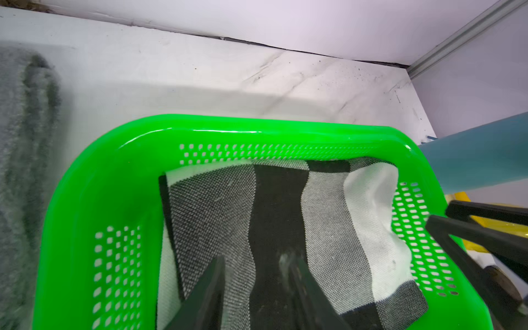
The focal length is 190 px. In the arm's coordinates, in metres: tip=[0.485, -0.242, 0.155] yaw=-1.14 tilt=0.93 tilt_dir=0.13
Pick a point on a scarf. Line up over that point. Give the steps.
Scarf: at (214, 205)
Going straight down, the gripper lands at: (218, 256)
Offset right in the image ≈ -0.016 m
Offset up in the image ≈ 0.045 m
Image right, in the arm's axes = (cos(yaw), sin(yaw)) = (cos(-1.14), sin(-1.14)) = (0.418, -0.909)
Image up, in the arm's axes = (-sin(yaw), cos(yaw)) = (0.909, 0.418)
Move = offset right × image right + offset up × image up = -0.016 × (0.418, -0.909) + 0.045 × (0.909, 0.418) = (0.034, 0.033) m
Goal = tip + move = (0.485, -0.242) + (0.034, 0.033) = (0.519, -0.209) m
Length of the move = √(0.034² + 0.033²) = 0.047 m
Already lined up (within 0.02 m)? 0.047 ≥ 0.02, so no
